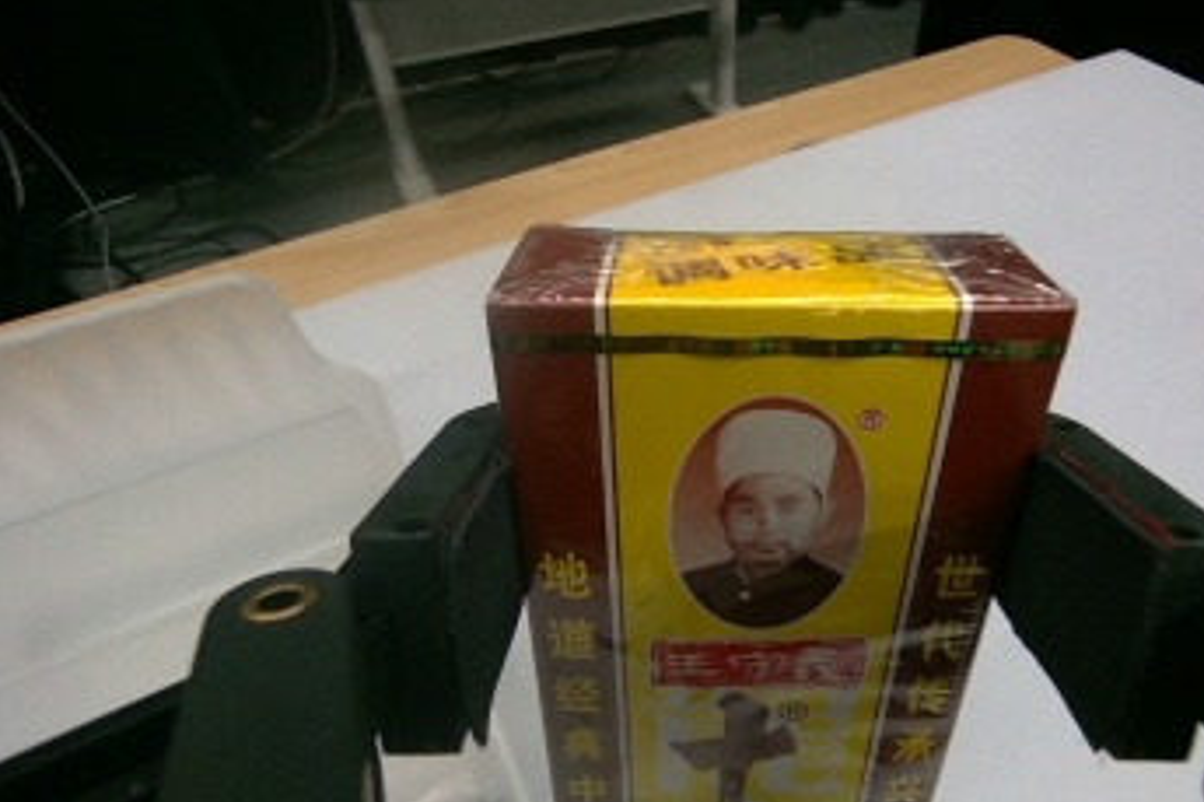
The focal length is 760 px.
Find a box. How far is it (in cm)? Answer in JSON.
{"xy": [778, 386], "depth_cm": 7.9}
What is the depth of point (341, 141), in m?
1.606
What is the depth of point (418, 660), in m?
0.069
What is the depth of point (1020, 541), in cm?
8.7
